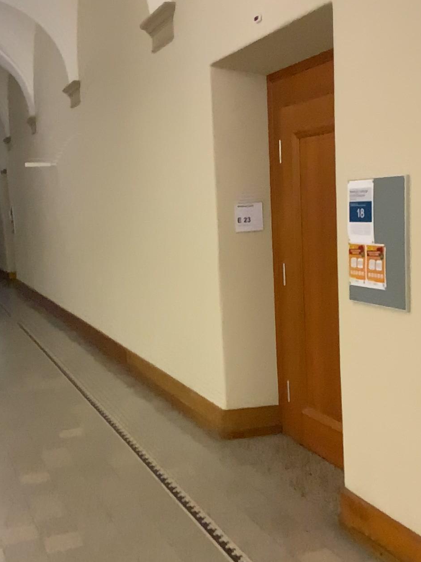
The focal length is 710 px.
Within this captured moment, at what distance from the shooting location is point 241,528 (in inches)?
150

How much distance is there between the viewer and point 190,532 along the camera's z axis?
149 inches

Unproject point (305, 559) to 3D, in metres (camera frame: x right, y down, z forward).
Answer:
(0.46, 1.35, 3.46)

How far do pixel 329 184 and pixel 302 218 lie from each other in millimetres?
407

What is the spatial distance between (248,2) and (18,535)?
131 inches

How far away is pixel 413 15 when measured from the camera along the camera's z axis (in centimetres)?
294

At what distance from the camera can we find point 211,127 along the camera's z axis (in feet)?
16.1

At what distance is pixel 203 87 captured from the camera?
495cm

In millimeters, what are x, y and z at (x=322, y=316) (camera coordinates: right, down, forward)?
(725, 229, 4639)

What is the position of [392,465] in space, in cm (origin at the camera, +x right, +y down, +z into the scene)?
(86, 86, 336)

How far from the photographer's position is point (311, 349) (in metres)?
4.79

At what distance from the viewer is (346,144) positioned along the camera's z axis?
11.2 feet

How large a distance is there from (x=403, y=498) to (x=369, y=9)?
2231 millimetres

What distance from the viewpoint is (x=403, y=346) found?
10.6 feet

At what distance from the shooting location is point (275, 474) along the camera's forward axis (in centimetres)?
455
